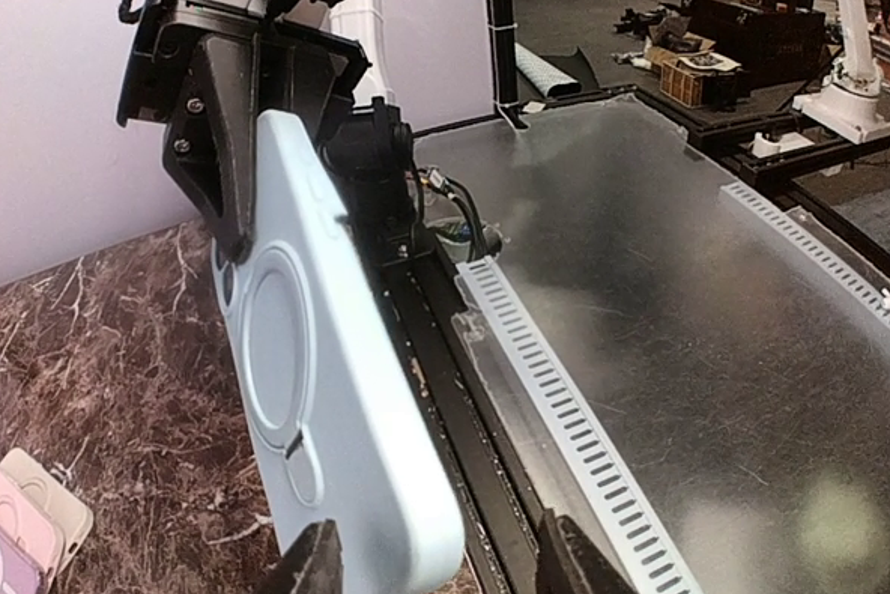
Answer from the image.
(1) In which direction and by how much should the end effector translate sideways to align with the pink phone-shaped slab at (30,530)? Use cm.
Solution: left by 32.1 cm
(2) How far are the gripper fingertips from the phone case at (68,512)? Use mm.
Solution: 409 mm
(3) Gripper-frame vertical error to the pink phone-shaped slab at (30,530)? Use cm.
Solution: down by 22.1 cm
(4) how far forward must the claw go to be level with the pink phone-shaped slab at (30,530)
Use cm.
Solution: 11.7 cm
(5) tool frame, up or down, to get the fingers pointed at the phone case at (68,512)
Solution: down
